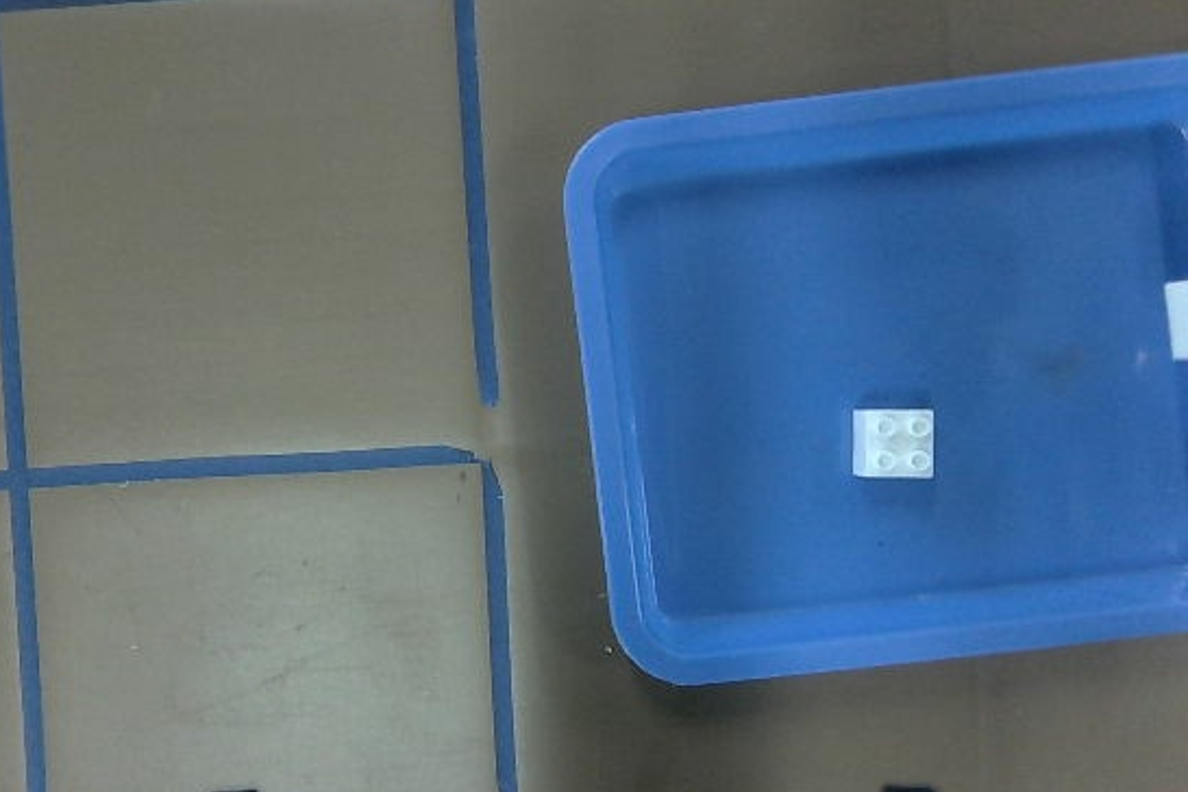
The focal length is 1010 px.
the white block near (895,438) real width	0.036 metres
the white block near (895,438) observed depth	0.482 metres
